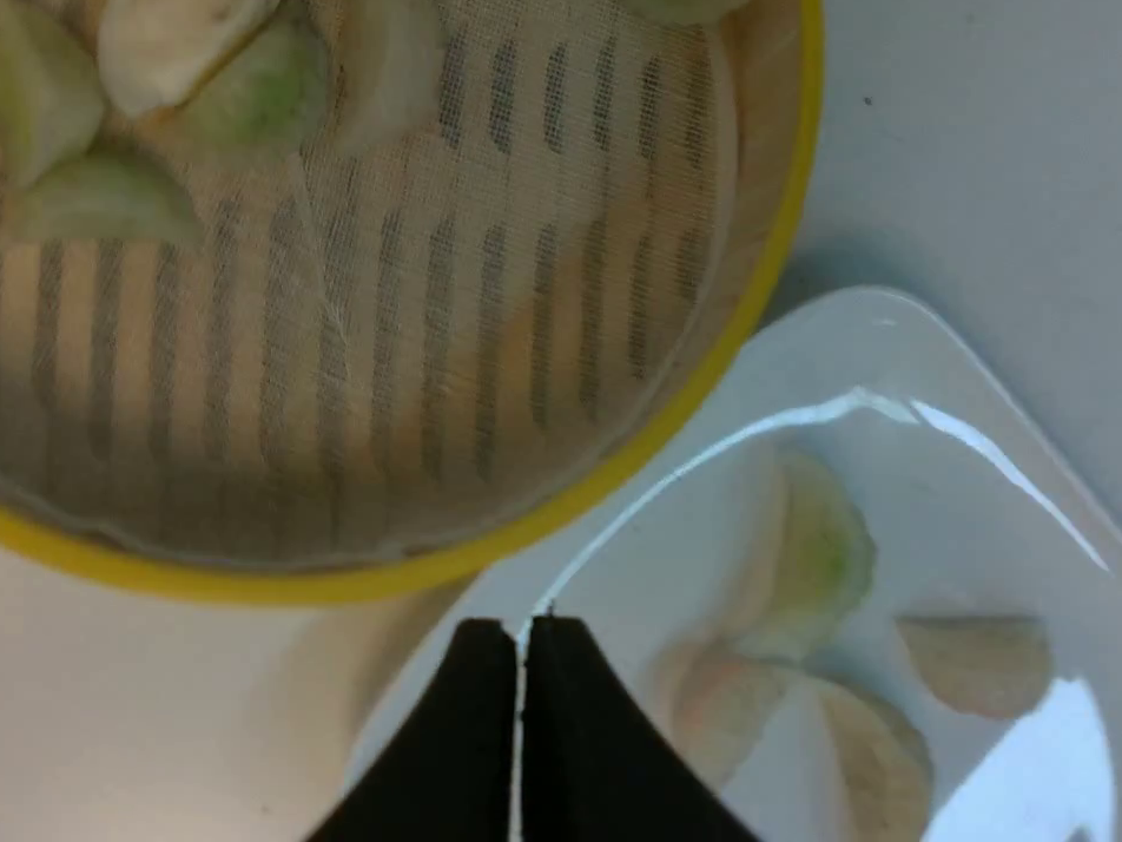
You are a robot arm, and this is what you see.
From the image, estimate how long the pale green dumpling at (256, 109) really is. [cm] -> 3.9
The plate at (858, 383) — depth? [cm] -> 32.5
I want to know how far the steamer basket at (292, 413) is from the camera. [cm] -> 27.5
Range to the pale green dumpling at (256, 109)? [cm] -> 26.3
